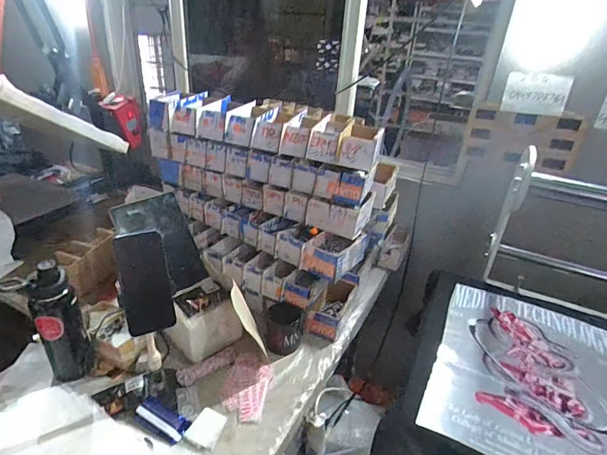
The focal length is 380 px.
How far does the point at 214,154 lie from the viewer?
1.061 metres

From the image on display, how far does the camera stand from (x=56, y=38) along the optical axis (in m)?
1.447

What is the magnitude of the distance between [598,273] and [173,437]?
3.676 ft

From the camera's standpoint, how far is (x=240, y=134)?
3.331 feet

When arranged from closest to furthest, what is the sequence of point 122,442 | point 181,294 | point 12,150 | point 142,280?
point 142,280 → point 122,442 → point 181,294 → point 12,150

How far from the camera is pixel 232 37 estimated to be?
2027 mm

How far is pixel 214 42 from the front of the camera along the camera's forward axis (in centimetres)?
201.3

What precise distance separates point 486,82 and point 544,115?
0.602 ft

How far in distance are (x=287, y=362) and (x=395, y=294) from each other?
64.7 centimetres

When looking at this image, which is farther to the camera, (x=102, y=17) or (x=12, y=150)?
(x=12, y=150)

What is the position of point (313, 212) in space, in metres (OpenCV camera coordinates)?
(0.027, -0.040, 1.008)

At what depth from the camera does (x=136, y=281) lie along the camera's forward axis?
25.86 inches

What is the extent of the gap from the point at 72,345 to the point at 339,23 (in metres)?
1.229

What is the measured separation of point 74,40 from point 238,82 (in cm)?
78.4

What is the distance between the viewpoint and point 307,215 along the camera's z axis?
1017 millimetres

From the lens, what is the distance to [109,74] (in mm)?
1839

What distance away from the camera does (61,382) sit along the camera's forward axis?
2.776ft

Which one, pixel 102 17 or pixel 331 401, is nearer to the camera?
pixel 331 401

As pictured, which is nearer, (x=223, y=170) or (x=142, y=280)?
(x=142, y=280)

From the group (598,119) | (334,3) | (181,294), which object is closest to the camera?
(181,294)

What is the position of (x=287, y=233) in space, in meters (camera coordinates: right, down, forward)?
(-0.043, 0.017, 1.013)

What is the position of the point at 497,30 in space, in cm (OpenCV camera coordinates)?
(54.3, -55.3, 106.7)

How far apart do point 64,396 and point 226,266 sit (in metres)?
0.449
